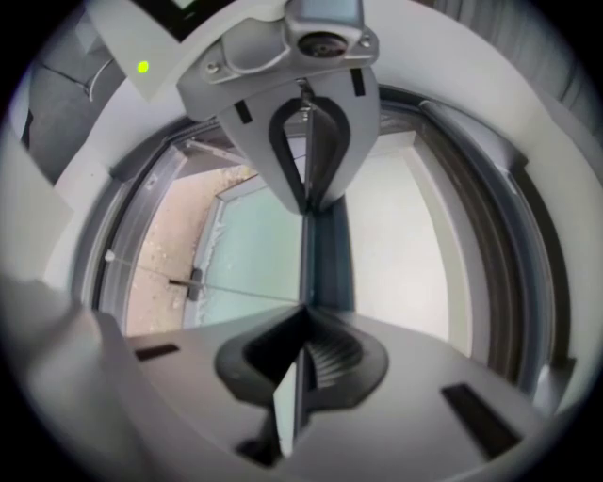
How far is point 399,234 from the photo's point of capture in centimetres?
25.7

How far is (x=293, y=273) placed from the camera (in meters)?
0.326

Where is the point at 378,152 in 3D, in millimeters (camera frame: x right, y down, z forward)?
(213, -243, 345)

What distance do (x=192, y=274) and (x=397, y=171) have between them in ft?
2.390

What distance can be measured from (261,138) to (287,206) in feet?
0.193

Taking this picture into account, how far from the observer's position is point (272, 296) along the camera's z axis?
32.4cm

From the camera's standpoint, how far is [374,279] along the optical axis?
250 millimetres

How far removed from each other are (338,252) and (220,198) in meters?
0.644

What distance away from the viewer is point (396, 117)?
0.250 metres

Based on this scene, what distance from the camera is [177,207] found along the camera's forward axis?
1.187m

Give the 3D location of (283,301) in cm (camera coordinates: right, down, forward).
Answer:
(-4.8, 14.9, 30.7)

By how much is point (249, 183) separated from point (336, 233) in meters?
0.484

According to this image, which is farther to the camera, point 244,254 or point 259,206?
point 259,206

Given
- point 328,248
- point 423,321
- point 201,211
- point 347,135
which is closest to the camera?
point 347,135

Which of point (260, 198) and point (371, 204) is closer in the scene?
point (371, 204)

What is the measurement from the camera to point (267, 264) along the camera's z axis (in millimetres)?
368

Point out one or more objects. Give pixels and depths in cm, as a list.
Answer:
- bar (329,254): 13.0 cm
- pale blind (395,244): 25.5 cm

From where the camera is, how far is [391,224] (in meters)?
0.272
